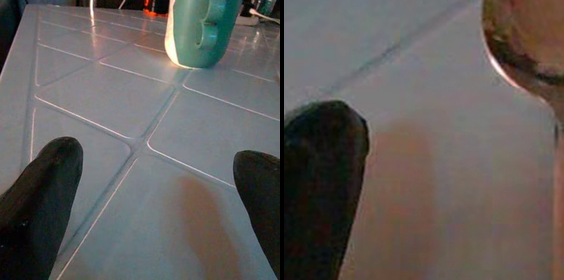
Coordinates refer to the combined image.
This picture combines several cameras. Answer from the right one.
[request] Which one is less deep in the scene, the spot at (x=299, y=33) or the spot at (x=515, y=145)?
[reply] The spot at (x=515, y=145).
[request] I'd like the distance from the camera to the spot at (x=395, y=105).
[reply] 13.8 cm.
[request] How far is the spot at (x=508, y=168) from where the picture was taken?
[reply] 11.1 cm.
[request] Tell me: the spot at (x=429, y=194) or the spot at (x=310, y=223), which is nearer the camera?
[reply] The spot at (x=310, y=223).
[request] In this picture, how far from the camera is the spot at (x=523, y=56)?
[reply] 11.9 cm.
